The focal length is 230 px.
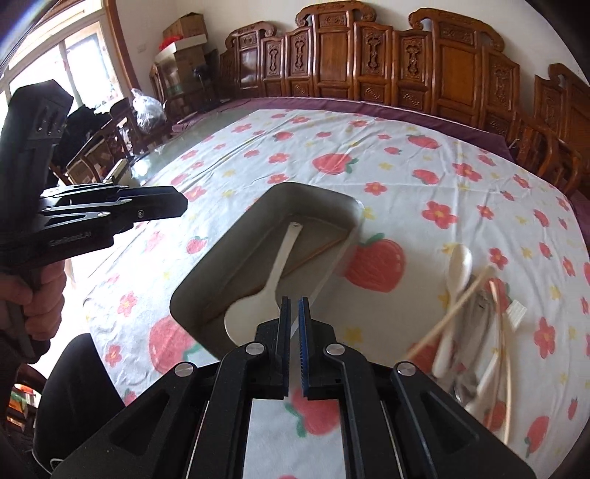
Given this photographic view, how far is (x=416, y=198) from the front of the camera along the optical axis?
305 millimetres

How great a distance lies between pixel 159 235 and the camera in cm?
34.3

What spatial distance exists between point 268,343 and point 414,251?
0.227 meters

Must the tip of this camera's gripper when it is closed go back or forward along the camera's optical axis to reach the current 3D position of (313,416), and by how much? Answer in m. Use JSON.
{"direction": "forward", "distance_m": 0.027}

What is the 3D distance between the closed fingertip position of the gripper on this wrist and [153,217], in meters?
0.114

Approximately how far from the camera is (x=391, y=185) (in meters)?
0.330

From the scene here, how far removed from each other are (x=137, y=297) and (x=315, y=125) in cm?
55.4

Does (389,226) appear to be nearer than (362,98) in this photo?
Yes

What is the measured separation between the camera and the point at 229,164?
18.06 inches

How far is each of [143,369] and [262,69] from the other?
1777mm

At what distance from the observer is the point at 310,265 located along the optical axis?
0.847ft

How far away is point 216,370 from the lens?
7.5 cm

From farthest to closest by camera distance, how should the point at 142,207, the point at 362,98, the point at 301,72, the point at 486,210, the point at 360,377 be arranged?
the point at 301,72 → the point at 362,98 → the point at 486,210 → the point at 142,207 → the point at 360,377

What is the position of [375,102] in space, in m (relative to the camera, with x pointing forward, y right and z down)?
(0.985, 0.439, -0.787)

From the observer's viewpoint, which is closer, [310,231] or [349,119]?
[310,231]

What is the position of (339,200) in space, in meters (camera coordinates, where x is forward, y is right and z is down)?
(0.254, 0.053, -0.056)

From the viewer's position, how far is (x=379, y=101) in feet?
3.240

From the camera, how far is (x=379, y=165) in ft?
1.216

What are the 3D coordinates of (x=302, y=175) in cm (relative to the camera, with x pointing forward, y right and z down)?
(38.1, 1.5, -12.8)

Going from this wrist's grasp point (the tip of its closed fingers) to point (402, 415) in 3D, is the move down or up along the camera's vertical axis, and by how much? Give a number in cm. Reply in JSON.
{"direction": "down", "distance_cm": 1.8}

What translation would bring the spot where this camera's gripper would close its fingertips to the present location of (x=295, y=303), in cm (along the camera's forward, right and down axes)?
(10.1, 0.1, 2.0)

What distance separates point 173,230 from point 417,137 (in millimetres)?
561

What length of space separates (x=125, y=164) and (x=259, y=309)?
0.663m

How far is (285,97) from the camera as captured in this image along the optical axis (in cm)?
123.8

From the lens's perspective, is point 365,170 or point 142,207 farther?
point 365,170

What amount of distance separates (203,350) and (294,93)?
153.1cm

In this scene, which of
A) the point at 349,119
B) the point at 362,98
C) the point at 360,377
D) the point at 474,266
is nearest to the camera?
the point at 360,377
